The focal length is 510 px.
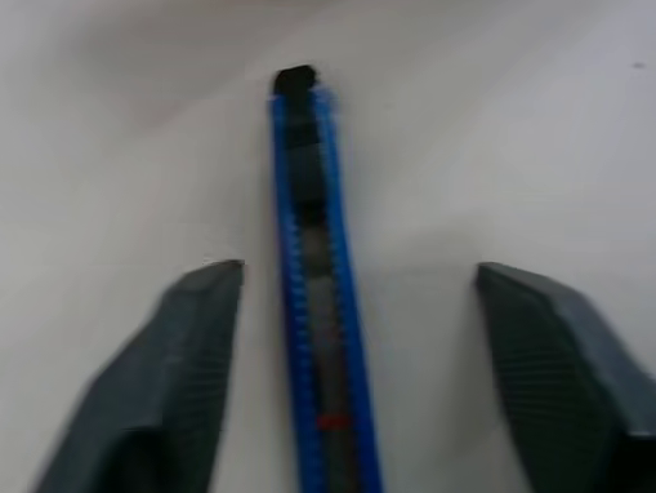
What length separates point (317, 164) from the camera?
10.9 cm

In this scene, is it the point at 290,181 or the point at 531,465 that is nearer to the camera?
the point at 531,465

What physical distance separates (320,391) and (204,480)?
2.7cm

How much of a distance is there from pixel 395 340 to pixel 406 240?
0.066 ft

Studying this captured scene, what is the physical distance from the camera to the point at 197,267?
0.329 ft

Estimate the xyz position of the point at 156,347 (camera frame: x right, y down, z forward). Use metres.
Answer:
(-0.023, 0.014, 0.068)

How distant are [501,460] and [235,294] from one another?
5.3cm

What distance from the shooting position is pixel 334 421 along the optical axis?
0.09 meters

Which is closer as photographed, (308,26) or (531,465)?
(531,465)

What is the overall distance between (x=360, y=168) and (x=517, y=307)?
4.4 centimetres

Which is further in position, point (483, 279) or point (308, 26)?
point (308, 26)

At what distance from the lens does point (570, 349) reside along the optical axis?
0.07 meters

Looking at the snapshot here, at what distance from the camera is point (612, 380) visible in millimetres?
64

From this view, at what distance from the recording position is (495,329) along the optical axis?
89 mm

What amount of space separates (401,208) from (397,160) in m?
0.01

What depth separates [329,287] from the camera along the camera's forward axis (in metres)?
0.10

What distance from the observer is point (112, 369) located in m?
0.07

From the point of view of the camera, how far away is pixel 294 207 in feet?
0.36

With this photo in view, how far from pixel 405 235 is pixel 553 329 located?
1.38 inches

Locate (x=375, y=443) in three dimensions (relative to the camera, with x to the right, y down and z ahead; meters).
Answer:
(0.008, 0.033, 0.085)

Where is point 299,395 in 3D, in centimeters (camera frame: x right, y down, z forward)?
(-0.5, 2.7, 9.2)
